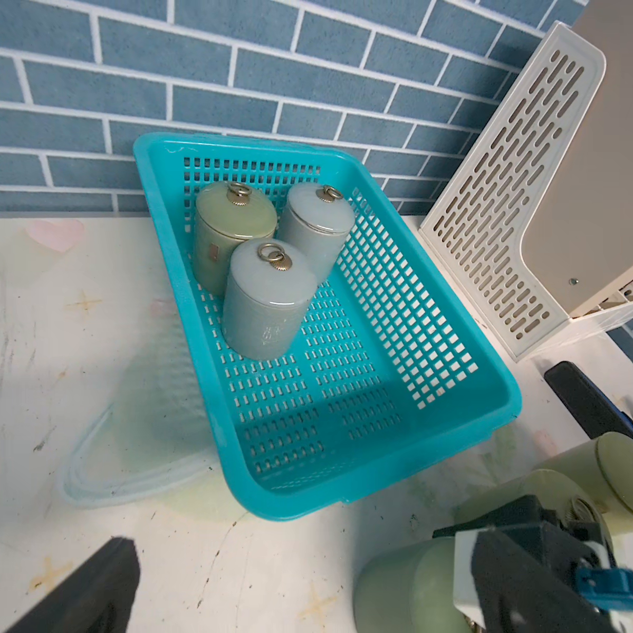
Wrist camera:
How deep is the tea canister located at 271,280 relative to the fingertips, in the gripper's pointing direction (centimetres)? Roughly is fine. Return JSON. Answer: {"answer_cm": 23}
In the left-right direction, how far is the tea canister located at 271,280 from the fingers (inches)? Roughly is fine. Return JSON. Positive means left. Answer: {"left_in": 1}
